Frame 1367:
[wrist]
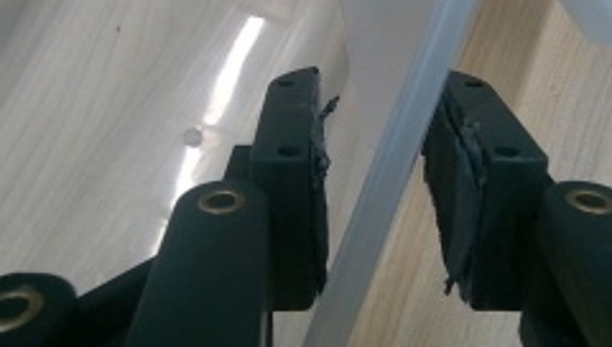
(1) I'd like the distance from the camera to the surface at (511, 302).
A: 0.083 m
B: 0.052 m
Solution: A
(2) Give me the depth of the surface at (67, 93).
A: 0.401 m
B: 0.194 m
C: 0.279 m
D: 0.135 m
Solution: B
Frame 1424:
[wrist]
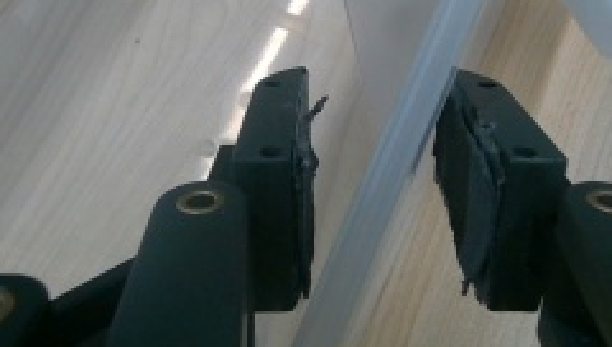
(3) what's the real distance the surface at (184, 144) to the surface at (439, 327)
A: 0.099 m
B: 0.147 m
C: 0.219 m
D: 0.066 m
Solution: A
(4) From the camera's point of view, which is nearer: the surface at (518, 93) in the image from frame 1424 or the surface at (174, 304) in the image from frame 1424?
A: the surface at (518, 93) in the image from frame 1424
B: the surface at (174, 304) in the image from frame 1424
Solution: B
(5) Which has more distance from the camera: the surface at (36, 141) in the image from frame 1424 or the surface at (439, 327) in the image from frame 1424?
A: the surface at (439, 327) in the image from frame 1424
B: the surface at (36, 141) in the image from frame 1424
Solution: B
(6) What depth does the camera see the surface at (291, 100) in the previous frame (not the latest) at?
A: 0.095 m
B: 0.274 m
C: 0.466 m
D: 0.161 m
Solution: A
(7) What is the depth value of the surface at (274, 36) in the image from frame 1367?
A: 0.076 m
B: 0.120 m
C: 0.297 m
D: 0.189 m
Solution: D
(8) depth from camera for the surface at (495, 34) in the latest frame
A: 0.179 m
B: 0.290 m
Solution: A
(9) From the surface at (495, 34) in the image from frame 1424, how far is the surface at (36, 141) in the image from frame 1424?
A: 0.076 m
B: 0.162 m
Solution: B
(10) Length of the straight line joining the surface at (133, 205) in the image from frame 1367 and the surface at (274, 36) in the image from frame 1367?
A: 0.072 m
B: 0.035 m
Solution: A
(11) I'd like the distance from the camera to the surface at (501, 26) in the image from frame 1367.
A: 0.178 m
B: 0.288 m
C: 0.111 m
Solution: A
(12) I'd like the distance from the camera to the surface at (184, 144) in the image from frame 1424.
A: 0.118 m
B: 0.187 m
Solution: B
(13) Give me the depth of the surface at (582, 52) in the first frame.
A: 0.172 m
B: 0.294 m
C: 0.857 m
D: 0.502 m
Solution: A
